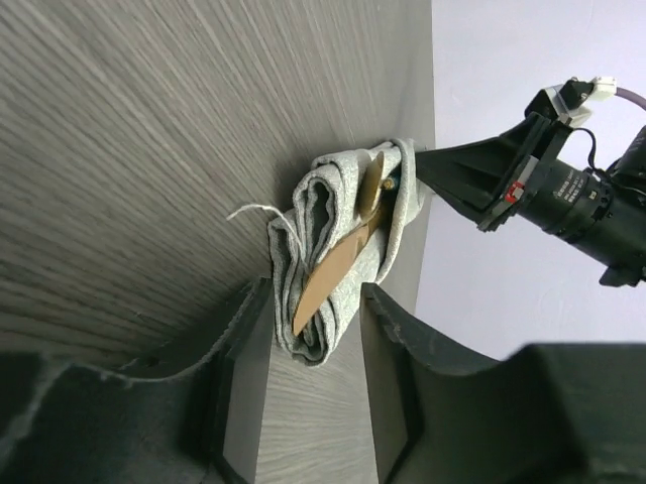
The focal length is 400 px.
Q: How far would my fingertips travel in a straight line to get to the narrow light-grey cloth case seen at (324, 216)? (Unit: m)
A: 0.04 m
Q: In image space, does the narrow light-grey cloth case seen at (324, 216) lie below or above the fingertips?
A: above
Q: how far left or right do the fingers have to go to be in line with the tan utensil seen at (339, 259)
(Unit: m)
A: right 0.01 m
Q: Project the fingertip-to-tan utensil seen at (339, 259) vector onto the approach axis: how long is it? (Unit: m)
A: 0.03 m
